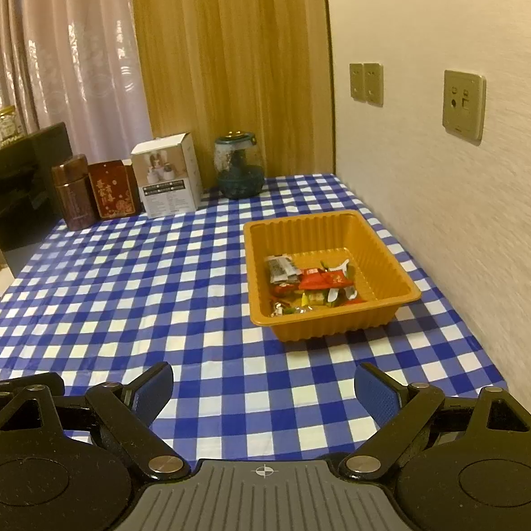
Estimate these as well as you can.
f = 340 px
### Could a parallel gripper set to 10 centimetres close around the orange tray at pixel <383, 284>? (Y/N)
N

